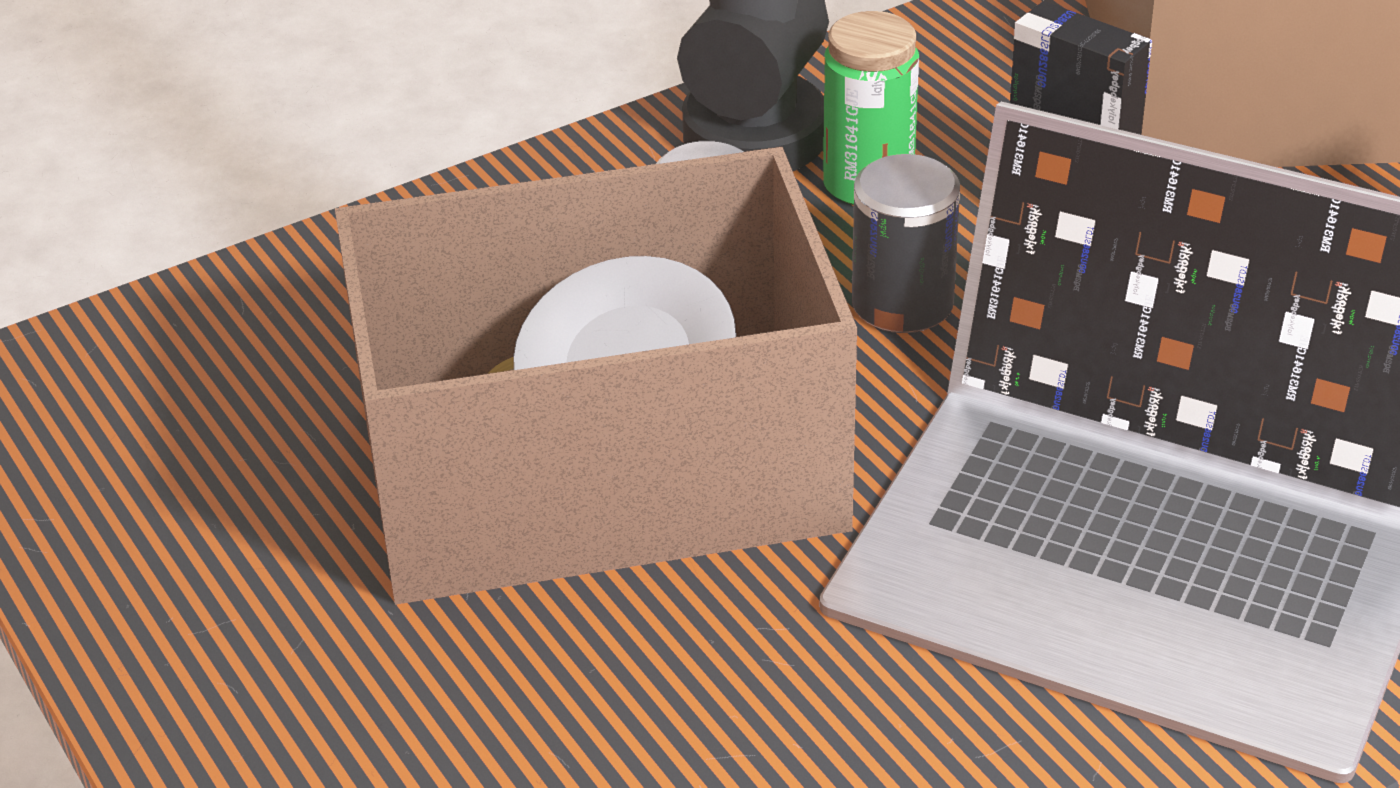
Query: In this picture, how far from the camera is the laptop at column 1161, row 446?
Result: 163 cm or so.
Query: How far does the jar at column 867, row 96 lie from the point of view of this shot?
Result: 180 cm, roughly.
Query: Farther one, the can at column 905, row 242 or point column 1321, row 755?
Result: The can at column 905, row 242 is further.
Query: how far away is point column 920, row 273 from the camera in this shot
Result: Its depth is about 171 cm.
Query: Point column 804, row 287 is how far from the camera?
Result: I'd say 159 cm.
Query: What is the distance between the camera and point column 698, row 771?
Result: The depth is 144 cm.
Query: please estimate depth for point column 1018, row 376
Result: Around 165 cm.
